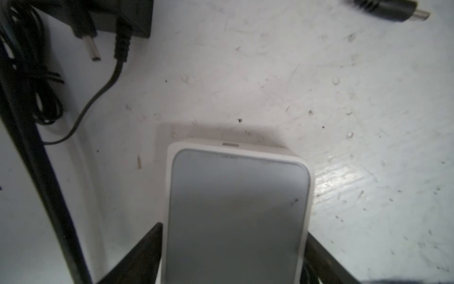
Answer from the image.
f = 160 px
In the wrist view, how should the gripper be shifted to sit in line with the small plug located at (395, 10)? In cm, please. 8.1 cm right, 10.5 cm up
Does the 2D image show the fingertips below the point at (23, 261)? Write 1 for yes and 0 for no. 0
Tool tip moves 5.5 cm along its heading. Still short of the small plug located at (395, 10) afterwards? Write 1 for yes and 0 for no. 0
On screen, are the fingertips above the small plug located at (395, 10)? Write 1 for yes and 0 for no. 0
